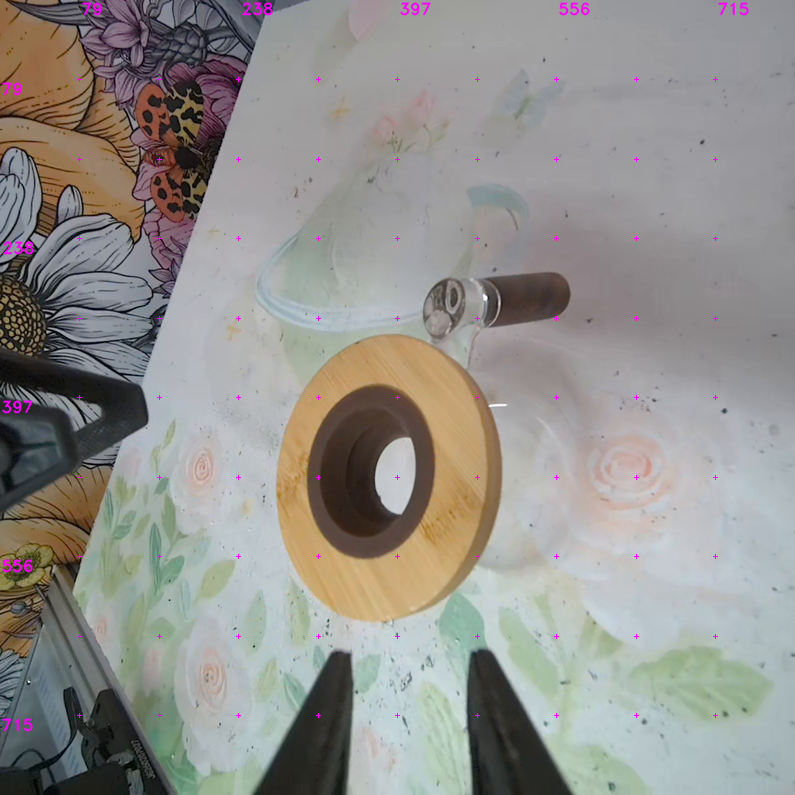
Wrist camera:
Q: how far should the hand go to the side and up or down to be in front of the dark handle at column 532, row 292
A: 60 millimetres to the right and 44 millimetres up, roughly.
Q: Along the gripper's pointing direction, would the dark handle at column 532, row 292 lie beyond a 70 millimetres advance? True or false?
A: True.
